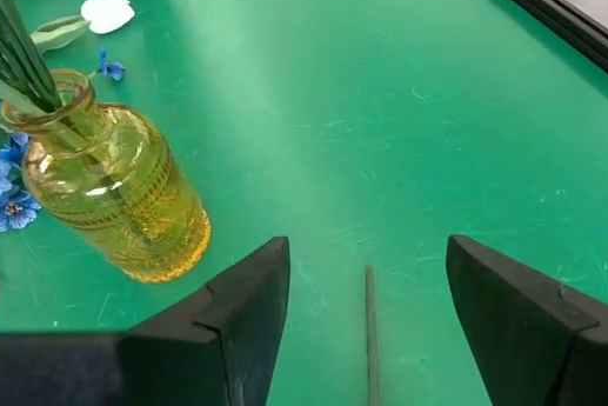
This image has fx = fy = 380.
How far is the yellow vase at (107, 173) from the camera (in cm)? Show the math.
True size: about 6.1 cm
Opposite edges: (67, 223), (149, 122)
Apparent size = sqrt((149 - 67)^2 + (223 - 122)^2) = 130 px
Depth = focal length * true size / apparent size = 380 * 6.1 / 130 = 17.8 cm
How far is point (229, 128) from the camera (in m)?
0.307
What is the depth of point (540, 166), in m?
0.275
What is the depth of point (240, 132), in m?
0.304
